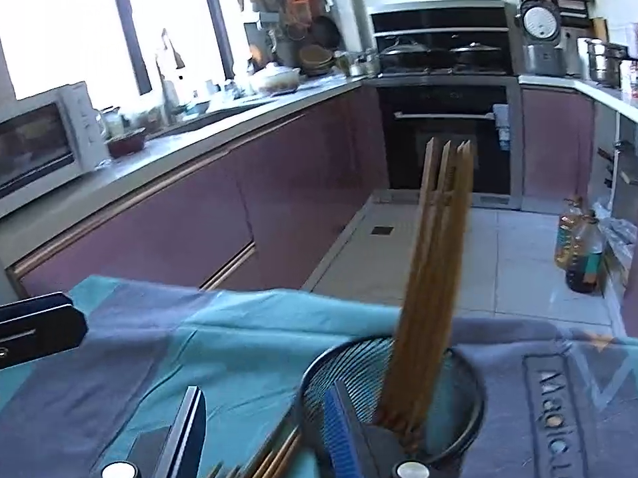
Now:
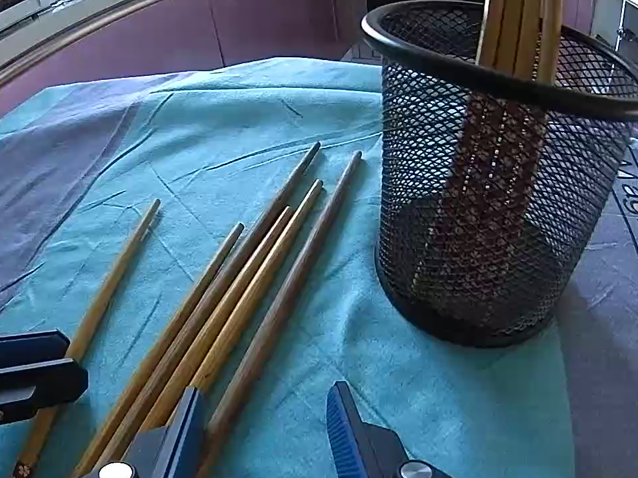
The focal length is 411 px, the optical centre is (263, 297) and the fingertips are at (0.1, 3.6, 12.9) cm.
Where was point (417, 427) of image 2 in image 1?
out of view
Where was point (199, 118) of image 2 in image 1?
[217, 358]
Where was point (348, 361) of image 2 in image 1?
out of view
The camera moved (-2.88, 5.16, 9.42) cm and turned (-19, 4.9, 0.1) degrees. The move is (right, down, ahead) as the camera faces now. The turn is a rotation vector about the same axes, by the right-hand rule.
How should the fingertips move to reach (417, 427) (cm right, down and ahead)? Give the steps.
Same point in image 1: out of view, so can't triangulate
Depth by eye ≈ 11.5 cm
Right of the camera ≈ 4.7 cm
Down from the camera ≈ 4.0 cm
From the fingertips = (right, down, depth) − fingertips = (4.7, 4.0, 11.5) − (0.1, 3.6, 12.9) = (4.6, 0.4, -1.4) cm
Would closing now pinch that exact spot? maybe
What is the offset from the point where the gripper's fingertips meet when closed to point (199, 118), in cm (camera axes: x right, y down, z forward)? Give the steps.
Same point in image 1: (217, 358)
Lens distortion: too large to triangulate
Depth by eye ≈ 23.6 cm
Right of the camera ≈ -4.0 cm
Down from the camera ≈ -11.2 cm
From the fingertips = (right, down, depth) − fingertips = (-4.0, -11.2, 23.6) − (0.1, 3.6, 12.9) = (-4.1, -14.8, 10.7) cm
Would closing now pinch that exact spot? no
